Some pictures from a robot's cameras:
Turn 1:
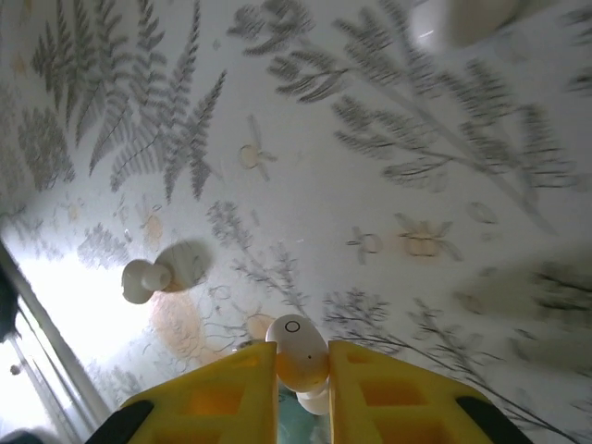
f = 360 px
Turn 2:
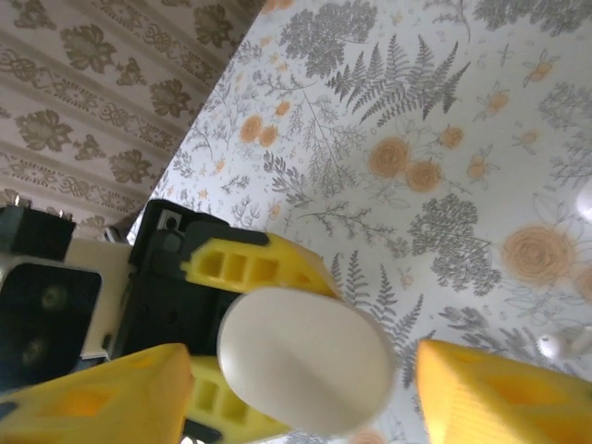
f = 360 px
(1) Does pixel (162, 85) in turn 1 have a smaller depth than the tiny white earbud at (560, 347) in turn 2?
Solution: yes
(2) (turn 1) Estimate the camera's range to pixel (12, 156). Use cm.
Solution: about 24.9 cm
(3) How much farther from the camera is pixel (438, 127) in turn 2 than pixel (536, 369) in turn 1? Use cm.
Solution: 23.0 cm
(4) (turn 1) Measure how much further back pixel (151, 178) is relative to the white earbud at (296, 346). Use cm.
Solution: about 7.2 cm
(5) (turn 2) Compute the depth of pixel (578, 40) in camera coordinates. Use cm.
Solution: about 26.5 cm
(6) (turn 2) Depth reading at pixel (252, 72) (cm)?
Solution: about 51.8 cm
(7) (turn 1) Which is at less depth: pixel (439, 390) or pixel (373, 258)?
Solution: pixel (439, 390)
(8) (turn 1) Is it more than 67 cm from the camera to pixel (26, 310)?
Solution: no
